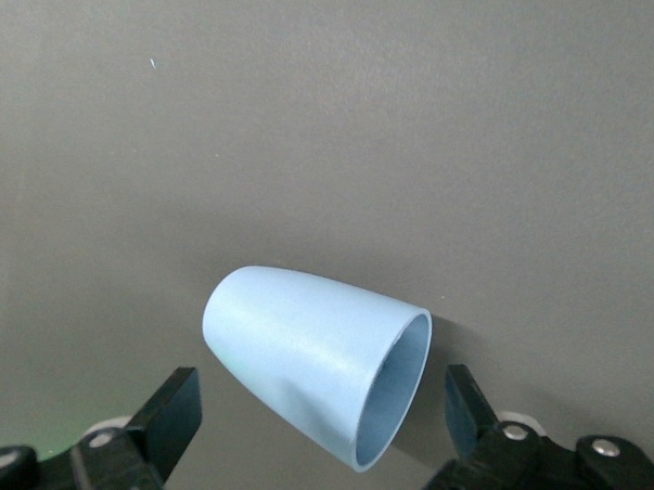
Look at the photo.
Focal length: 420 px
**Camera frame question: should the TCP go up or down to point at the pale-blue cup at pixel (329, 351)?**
Up

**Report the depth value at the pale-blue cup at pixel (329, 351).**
165 mm

